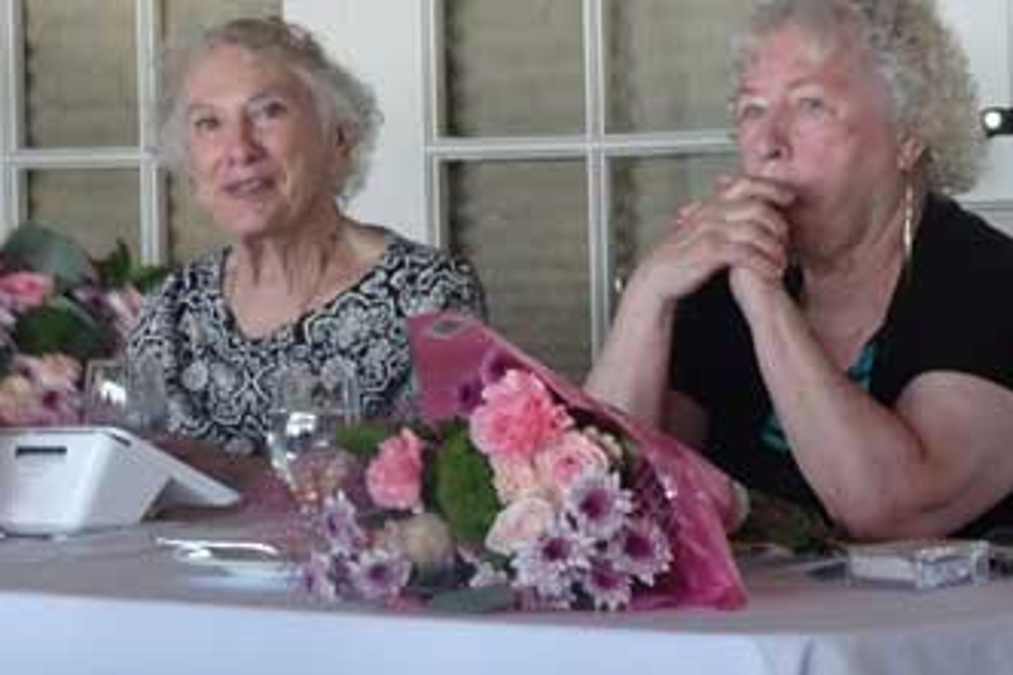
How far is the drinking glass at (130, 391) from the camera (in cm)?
261.7
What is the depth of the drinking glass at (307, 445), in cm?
241.6
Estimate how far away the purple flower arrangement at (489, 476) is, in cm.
190.1
